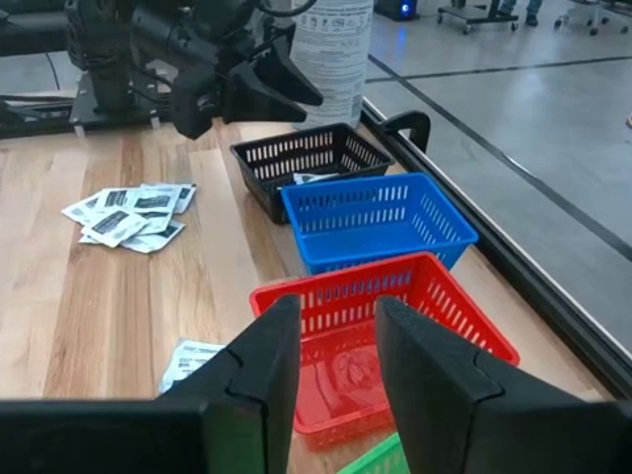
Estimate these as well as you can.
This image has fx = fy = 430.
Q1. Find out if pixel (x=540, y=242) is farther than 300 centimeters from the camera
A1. no

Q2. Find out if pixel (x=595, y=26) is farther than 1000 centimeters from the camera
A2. no

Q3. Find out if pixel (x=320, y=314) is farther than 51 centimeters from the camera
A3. no

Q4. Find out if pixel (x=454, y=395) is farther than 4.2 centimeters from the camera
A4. yes

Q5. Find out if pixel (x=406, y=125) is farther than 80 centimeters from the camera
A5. no

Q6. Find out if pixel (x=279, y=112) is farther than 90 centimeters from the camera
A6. no

